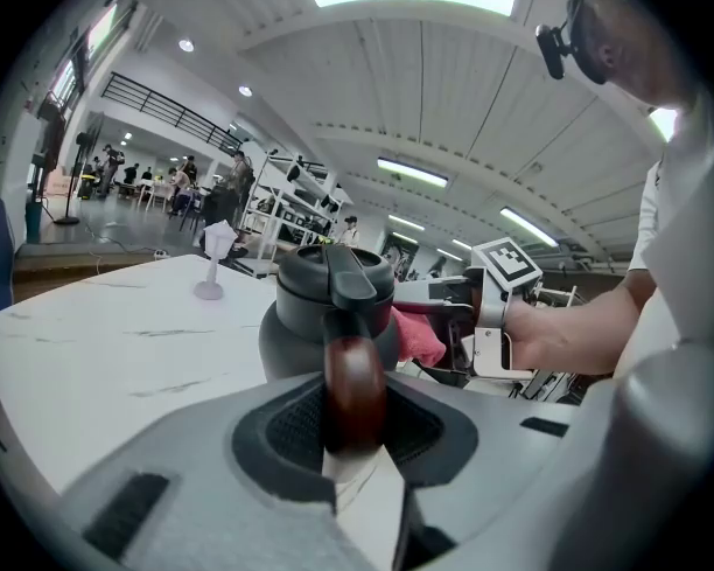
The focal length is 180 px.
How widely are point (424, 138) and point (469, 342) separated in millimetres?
3046

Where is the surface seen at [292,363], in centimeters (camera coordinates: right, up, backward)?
(-4.3, -5.2, -10.7)

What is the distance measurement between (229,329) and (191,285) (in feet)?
0.703

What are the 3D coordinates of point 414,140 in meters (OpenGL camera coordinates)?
(0.904, 2.225, -2.197)

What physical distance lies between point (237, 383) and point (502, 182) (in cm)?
345.4

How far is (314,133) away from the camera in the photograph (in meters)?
2.621

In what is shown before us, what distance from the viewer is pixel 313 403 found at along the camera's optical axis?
0.251ft

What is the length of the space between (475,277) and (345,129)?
3554mm

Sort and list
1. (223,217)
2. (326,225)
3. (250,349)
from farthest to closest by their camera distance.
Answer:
1. (326,225)
2. (223,217)
3. (250,349)

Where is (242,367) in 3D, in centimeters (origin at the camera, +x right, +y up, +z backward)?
(-18.4, -13.2, -23.7)

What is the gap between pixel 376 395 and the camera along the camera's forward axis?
0.077 meters

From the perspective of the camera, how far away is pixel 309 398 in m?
0.076

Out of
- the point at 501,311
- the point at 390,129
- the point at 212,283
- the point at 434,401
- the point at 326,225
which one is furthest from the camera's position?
the point at 326,225

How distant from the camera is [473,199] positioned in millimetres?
3017

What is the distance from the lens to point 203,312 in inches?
11.89

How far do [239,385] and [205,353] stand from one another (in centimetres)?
8.5

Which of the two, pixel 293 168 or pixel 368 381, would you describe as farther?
pixel 293 168

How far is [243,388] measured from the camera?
7.99 inches

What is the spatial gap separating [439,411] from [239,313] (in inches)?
17.27

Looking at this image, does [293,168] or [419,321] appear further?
[293,168]

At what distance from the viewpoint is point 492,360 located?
0.144m

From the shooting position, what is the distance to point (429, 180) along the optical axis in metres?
2.536

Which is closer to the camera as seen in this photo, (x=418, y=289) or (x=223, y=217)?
(x=418, y=289)
